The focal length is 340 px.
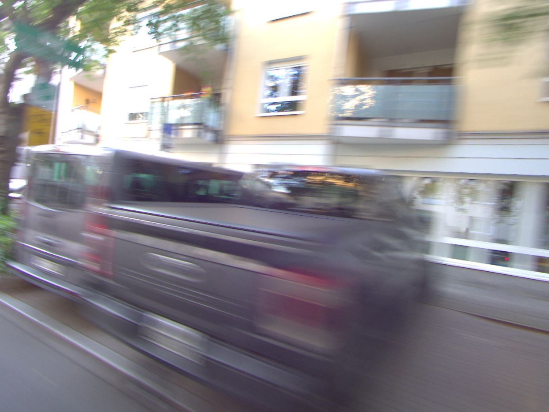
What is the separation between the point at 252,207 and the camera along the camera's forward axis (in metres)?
3.95

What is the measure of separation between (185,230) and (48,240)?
2.68 m

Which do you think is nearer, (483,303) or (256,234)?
(256,234)

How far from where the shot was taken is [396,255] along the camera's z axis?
10.3ft

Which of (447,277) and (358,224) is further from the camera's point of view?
(447,277)

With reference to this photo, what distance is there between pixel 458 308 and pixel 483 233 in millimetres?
2629

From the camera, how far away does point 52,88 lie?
17.3 feet

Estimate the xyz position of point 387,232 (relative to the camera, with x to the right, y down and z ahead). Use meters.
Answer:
(1.03, 0.24, 3.12)

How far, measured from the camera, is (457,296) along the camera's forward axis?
6.29 meters

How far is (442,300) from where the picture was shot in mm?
5971

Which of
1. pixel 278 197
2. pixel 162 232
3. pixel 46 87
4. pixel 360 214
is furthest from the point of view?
pixel 46 87

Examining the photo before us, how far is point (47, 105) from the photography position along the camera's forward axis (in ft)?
17.2

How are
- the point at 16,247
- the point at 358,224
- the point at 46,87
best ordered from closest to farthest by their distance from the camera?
1. the point at 358,224
2. the point at 16,247
3. the point at 46,87

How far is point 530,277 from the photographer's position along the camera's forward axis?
22.5 feet

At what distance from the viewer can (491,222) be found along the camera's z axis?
7.47 metres

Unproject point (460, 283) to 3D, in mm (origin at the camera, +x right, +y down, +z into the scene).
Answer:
(4040, 1633, 7477)

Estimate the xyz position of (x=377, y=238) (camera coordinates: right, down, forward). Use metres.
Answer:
(0.83, 0.26, 2.77)

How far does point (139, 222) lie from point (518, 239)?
778 centimetres

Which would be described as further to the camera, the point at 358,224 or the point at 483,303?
the point at 483,303

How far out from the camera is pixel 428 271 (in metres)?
5.35

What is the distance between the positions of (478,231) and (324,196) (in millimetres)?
5758

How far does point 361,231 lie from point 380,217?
67cm

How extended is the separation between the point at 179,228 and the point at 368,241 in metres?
1.35
